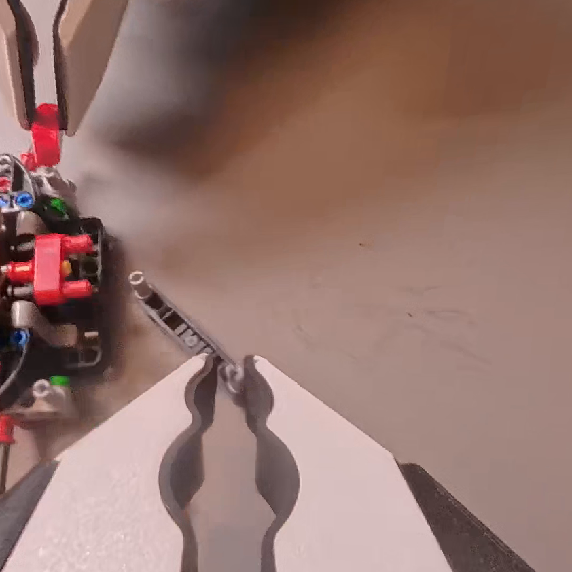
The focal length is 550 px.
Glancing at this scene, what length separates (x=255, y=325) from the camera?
0.187 m

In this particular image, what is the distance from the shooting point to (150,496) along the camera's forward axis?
0.081 meters

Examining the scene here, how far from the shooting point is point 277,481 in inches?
3.82

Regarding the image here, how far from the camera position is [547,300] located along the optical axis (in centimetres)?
19.7

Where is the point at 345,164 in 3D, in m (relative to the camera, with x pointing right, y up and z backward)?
(0.021, 0.041, -0.224)

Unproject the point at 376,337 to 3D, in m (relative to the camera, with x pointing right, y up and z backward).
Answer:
(0.029, -0.020, -0.187)

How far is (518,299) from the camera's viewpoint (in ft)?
0.644

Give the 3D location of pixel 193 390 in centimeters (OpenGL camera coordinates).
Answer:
(-2.0, -2.3, -11.3)

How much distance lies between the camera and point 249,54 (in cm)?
25.2

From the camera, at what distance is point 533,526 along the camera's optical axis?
0.513 ft

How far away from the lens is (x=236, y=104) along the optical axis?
9.37 inches

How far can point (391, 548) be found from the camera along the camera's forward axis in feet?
0.244
